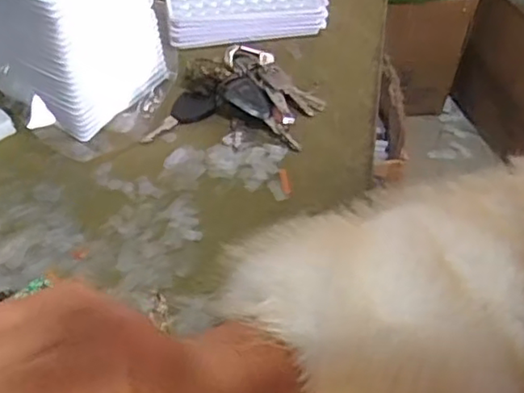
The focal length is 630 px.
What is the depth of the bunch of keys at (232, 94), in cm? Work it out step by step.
Endpoints: (141, 140), (323, 103)
True span: about 13.7 cm
Span in pixels = sqrt((323 - 141)^2 + (140 - 103)^2) = 186 px
Depth = focal length * true span / span in pixels = 630 * 13.7 / 186 = 46.4 cm
